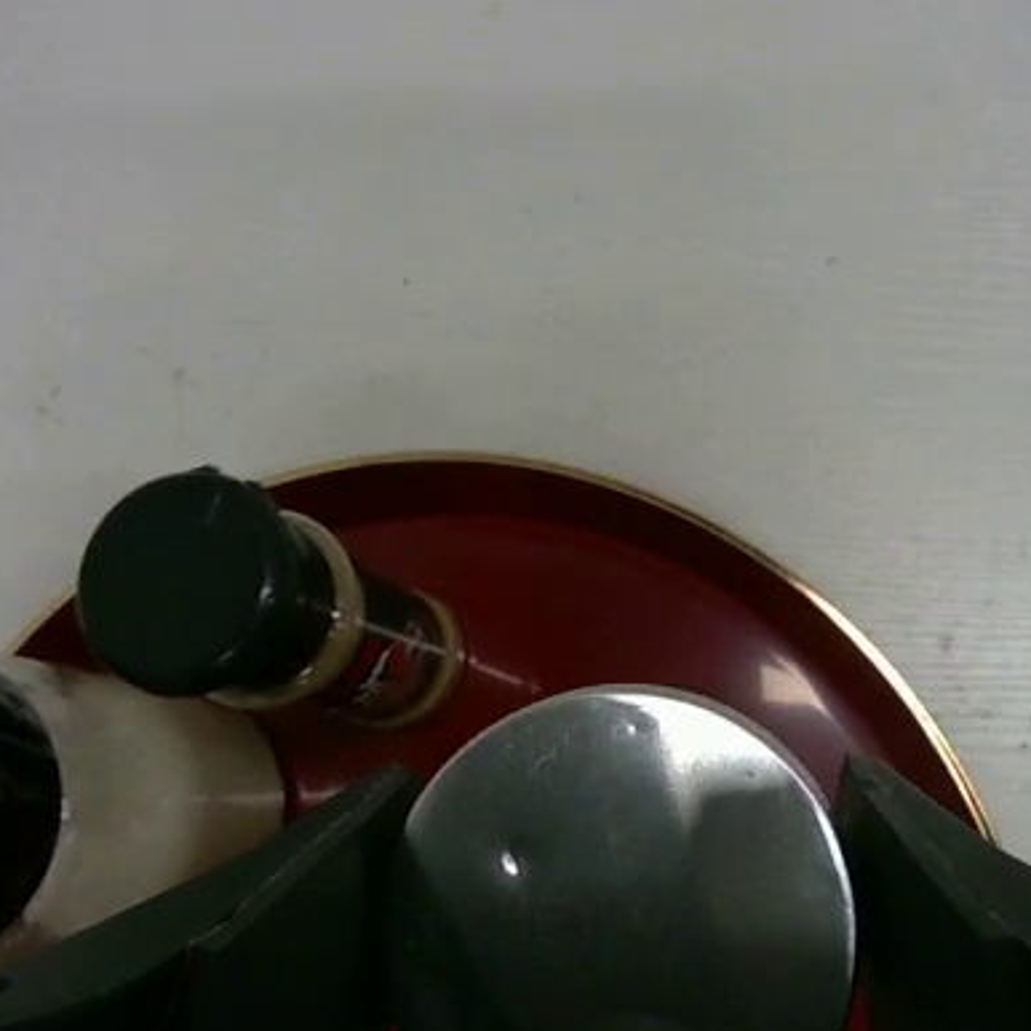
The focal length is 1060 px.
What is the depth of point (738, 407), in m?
0.291
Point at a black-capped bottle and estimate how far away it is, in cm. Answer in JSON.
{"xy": [217, 594], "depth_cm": 18.3}
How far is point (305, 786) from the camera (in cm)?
28.7
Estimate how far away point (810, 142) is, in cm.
30.0
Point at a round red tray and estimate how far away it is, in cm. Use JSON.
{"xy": [580, 580], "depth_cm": 28.8}
